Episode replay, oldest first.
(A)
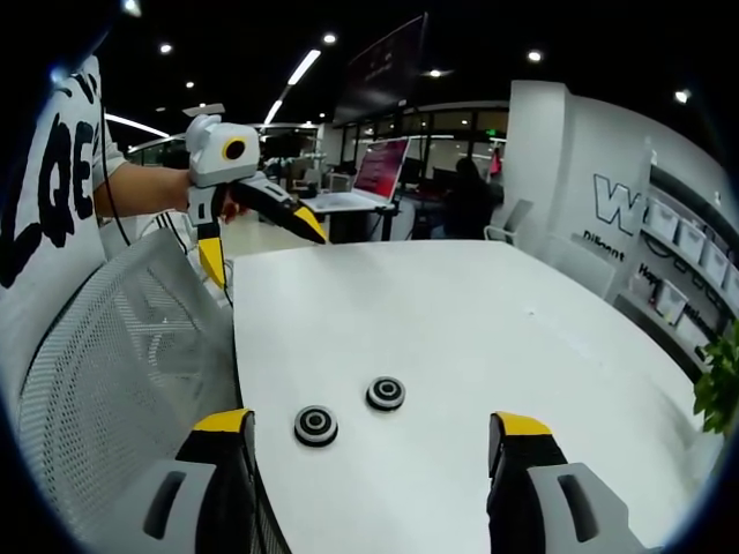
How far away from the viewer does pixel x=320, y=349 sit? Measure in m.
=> That's 0.33 m.
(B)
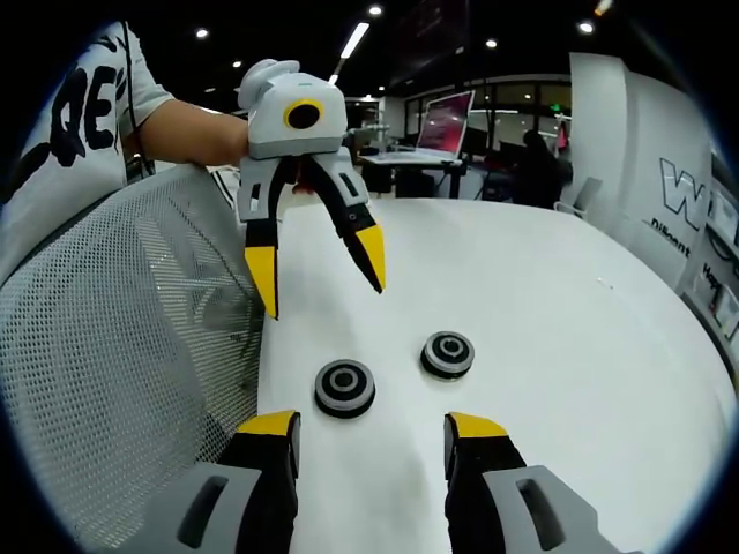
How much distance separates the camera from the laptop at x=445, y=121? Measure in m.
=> Roughly 0.63 m from the viewpoint.
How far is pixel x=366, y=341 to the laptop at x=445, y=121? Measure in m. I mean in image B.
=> roughly 0.78 m
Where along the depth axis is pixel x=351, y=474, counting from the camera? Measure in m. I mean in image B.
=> I'd say 0.12 m.
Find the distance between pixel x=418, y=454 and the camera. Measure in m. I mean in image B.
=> Its depth is about 0.13 m.
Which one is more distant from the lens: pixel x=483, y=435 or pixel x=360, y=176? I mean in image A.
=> Farther: pixel x=360, y=176
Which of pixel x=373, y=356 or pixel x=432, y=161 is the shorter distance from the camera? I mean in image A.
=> Pixel x=373, y=356 sits closer.
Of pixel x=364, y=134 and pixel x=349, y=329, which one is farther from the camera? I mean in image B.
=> Pixel x=364, y=134, by depth.
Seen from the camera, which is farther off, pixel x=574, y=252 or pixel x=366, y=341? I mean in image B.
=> Pixel x=574, y=252, I'd say.
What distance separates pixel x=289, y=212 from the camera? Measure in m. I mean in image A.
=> Estimated at 0.22 m.
